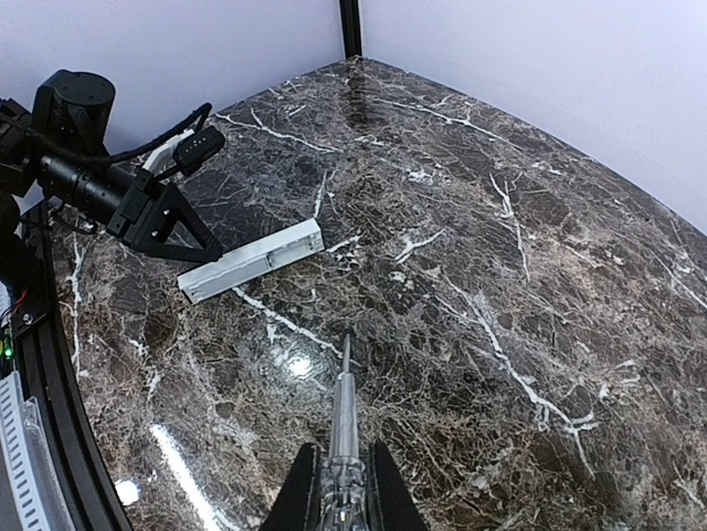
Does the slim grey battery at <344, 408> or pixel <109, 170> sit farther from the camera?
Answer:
Pixel <109, 170>.
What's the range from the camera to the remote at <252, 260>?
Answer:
Around 36 cm.
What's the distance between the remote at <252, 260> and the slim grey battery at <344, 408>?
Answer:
Around 27 cm.
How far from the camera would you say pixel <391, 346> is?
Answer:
Around 32 cm.
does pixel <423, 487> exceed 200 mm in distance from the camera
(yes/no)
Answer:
Yes.
